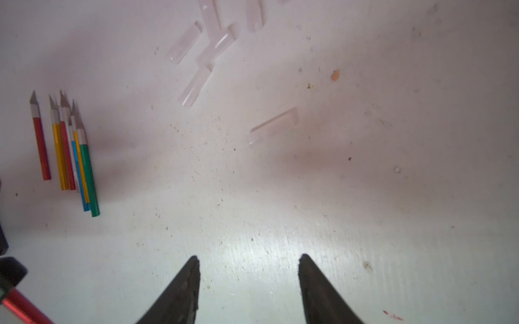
Looking down the gripper's axis, how far ahead of the tips is the translucent whitish protective cap at (x=184, y=43) (centimetres)? Reply in plain English. Answer: Something like 15.3 cm.
From the wrist camera view, is the translucent whitish protective cap at (x=184, y=43) on the gripper's left side? Answer: Yes.
The translucent whitish protective cap at (x=184, y=43): does the gripper go up or down in its camera picture to point straight at it? Reply in plain English. Answer: Up, in its own frame.
